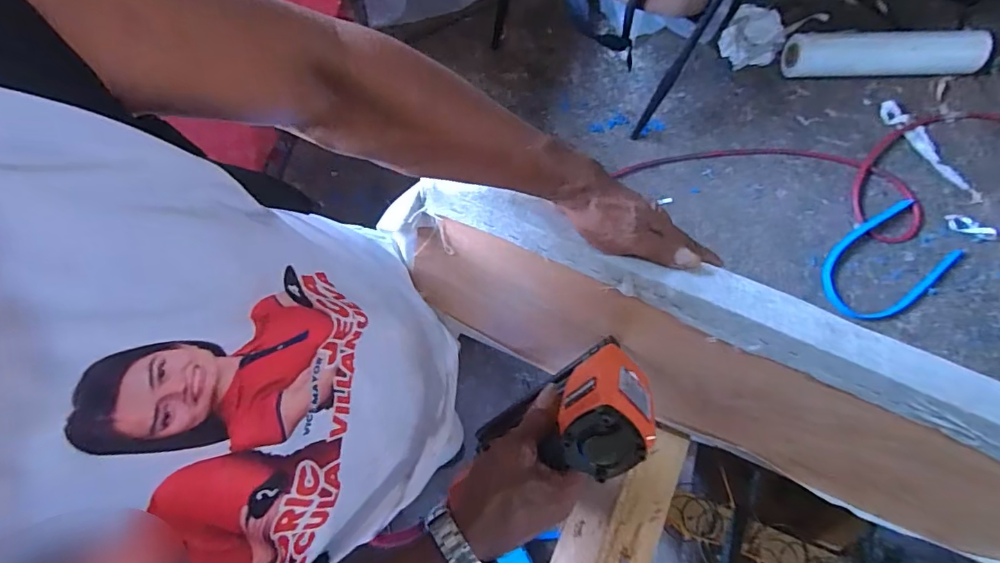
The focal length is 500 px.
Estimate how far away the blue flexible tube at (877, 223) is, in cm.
132.3
